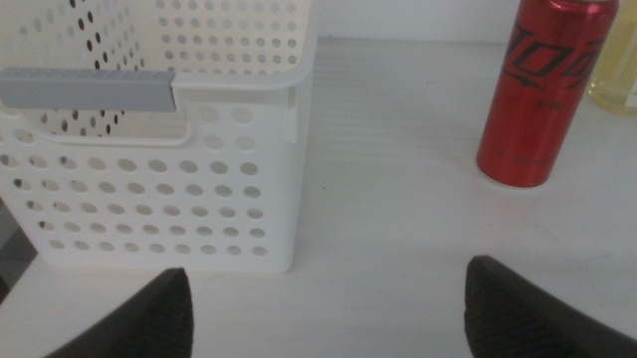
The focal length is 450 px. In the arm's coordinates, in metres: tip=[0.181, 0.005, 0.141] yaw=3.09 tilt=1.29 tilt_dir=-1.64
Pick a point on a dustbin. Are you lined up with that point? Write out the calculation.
Dustbin: pixel (170, 149)
Spot straight below the gripper: below the picture
Gap right in the picture: about -0.071 m
Gap up in the picture: about 0.100 m
Picture right, in the arm's axes = (cos(yaw), sin(yaw)) = (cos(3.09), sin(3.09)) = (-0.999, 0.052)
Picture up, in the arm's axes = (-sin(yaw), cos(yaw)) = (-0.052, -0.999)
Move = gap right * picture right + gap up * picture up = -0.071 * (-0.999, 0.052) + 0.100 * (-0.052, -0.999) = (0.066, -0.104) m
Goal = tip + move = (0.181, 0.005) + (0.066, -0.104) = (0.247, -0.099) m
Distance to move = sqrt(0.066^2 + (-0.104)^2) = 0.123 m
Lined up (within 0.02 m)? 0.123 >= 0.02, so no
